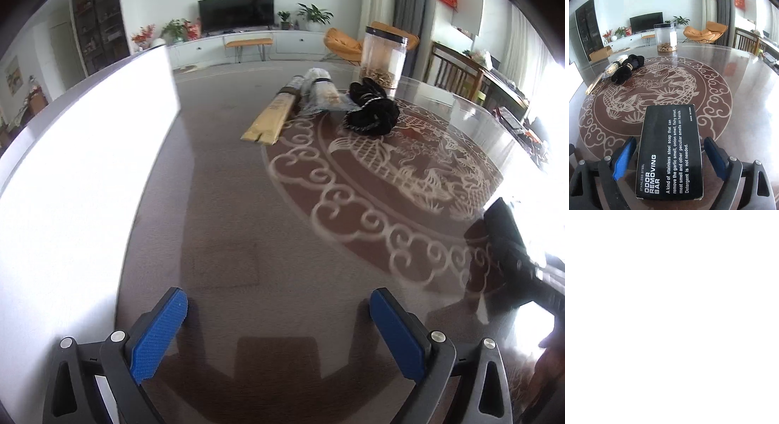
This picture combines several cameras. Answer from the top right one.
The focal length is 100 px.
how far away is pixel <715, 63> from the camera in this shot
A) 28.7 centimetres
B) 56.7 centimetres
A
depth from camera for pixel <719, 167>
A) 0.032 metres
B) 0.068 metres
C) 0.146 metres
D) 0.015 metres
B
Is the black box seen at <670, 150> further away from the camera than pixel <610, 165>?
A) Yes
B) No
A
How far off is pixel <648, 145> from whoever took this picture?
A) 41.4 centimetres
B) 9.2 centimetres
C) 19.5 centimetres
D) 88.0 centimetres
B
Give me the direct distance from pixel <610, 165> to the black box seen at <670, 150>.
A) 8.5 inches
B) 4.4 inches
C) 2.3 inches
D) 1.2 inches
C
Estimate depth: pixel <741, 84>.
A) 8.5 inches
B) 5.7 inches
A
